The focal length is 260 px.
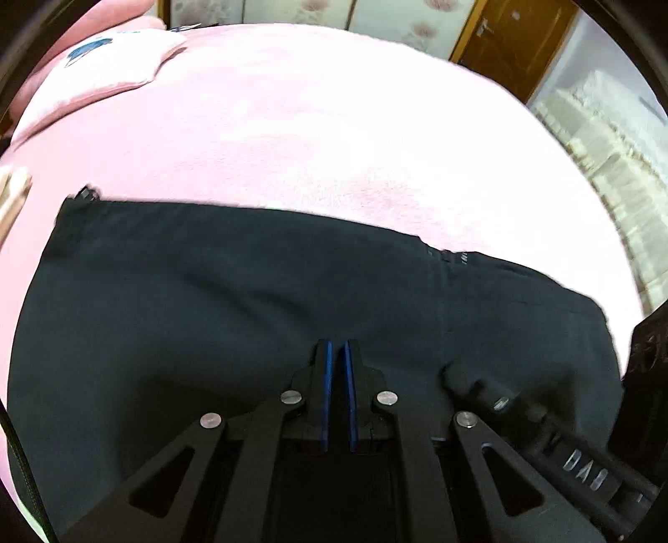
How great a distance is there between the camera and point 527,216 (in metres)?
0.201

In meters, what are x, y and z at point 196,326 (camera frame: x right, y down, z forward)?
(-0.067, 0.022, 0.113)

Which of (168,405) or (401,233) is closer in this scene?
(168,405)

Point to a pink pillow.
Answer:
(113, 63)

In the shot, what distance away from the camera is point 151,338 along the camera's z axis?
10.6 cm

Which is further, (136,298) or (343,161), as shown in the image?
(343,161)

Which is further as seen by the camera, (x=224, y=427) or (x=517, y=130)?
(x=517, y=130)

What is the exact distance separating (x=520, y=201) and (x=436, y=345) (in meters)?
0.208

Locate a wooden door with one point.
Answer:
[514,46]

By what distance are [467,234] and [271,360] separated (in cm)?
15.3

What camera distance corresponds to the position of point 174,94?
0.213 meters

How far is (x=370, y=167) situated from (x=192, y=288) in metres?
0.147

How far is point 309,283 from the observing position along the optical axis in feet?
0.414

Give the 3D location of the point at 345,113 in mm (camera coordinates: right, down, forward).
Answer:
(13, -170, 218)

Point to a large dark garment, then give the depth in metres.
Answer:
(251, 293), 0.121 metres

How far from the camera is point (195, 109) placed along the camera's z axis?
195 mm

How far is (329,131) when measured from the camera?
195mm

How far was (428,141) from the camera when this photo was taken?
0.221 m

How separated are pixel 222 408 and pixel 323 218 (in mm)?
113

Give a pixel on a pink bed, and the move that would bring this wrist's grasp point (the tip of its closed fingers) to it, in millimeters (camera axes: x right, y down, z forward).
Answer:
(313,125), offset (-16, -173, 66)

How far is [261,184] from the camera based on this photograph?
0.151m
